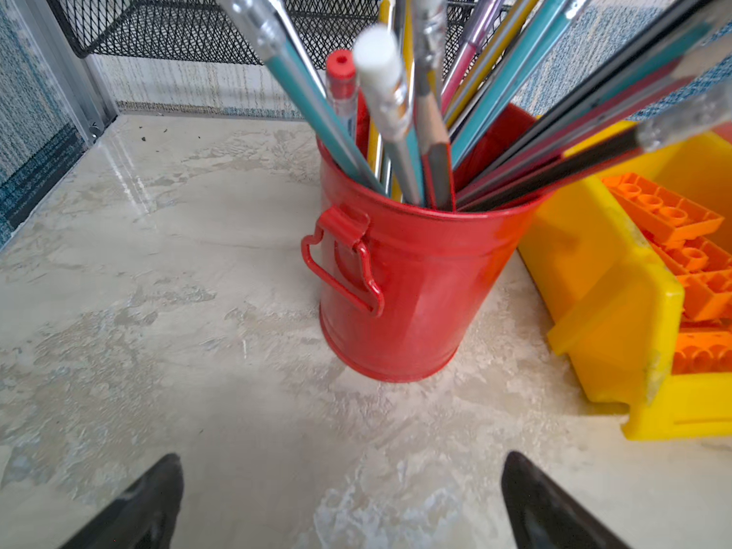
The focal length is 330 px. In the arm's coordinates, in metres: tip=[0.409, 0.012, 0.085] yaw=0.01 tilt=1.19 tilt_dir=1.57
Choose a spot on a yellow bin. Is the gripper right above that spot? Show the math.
Yellow bin: at (613, 300)
Spot straight below the gripper: (332, 511)
Offset right in the image ~ 0.130 m
Offset up in the image ~ 0.069 m
Image right, in the arm's axes = (cos(yaw), sin(yaw)) = (cos(0.01), sin(0.01)) = (1.000, 0.010)
Image up, in the arm's axes = (-sin(yaw), cos(yaw)) = (-0.010, 1.000)
Move = offset right * image right + offset up * image up = 0.130 * (1.000, 0.010) + 0.069 * (-0.010, 1.000) = (0.129, 0.070) m
Goal = tip + move = (0.409, 0.012) + (0.129, 0.070) = (0.538, 0.082) m
Distance to move = sqrt(0.129**2 + 0.070**2) = 0.147 m
Lined up (within 0.02 m)? 0.147 >= 0.02, so no
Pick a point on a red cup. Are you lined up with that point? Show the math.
Red cup: at (403, 287)
Spot straight below the gripper: (332, 511)
Offset right in the image ~ 0.025 m
Offset up in the image ~ 0.057 m
Image right, in the arm's axes = (cos(yaw), sin(yaw)) = (cos(0.01), sin(0.01)) = (1.000, 0.010)
Image up, in the arm's axes = (-sin(yaw), cos(yaw)) = (-0.010, 1.000)
Move = offset right * image right + offset up * image up = 0.025 * (1.000, 0.010) + 0.057 * (-0.010, 1.000) = (0.024, 0.057) m
Goal = tip + move = (0.409, 0.012) + (0.024, 0.057) = (0.433, 0.069) m
Distance to move = sqrt(0.024**2 + 0.057**2) = 0.062 m
Lined up (within 0.02 m)? 0.062 >= 0.02, so no
